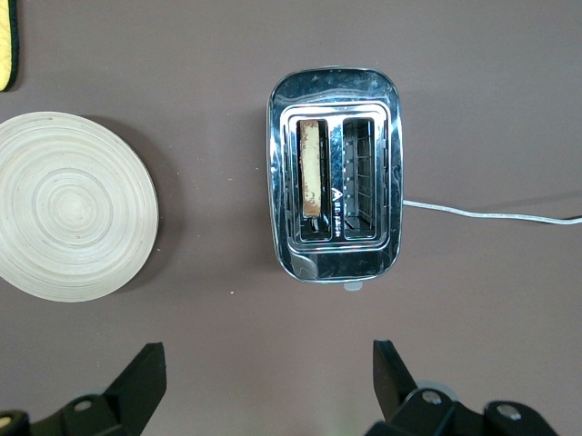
If x were measured rightward from the left edge, which of the plate seen at (79, 213) and the image centre would have the higher x, the object or the centre?
Answer: the centre
With the camera held level facing south, which way from centre lies the plate seen at (79, 213), west or east?
Answer: east
